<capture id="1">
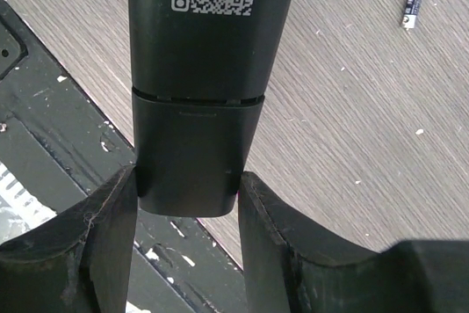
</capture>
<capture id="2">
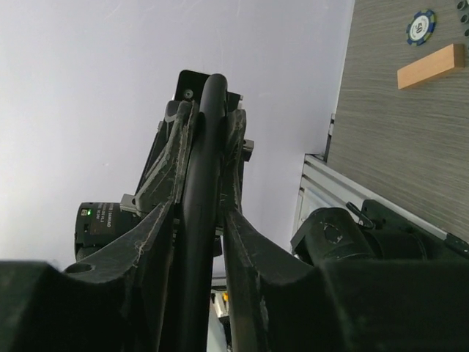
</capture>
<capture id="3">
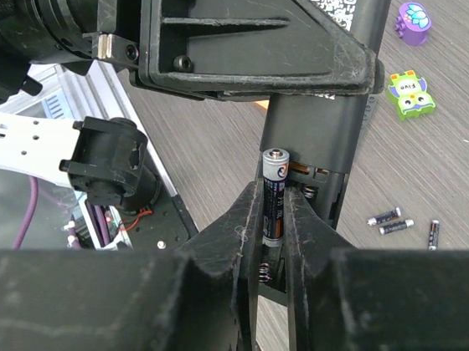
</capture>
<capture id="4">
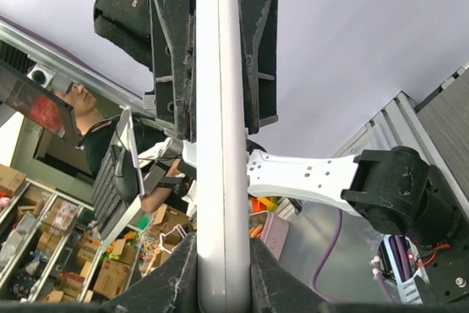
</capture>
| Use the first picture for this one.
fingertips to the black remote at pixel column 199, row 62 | 6.0 cm. |
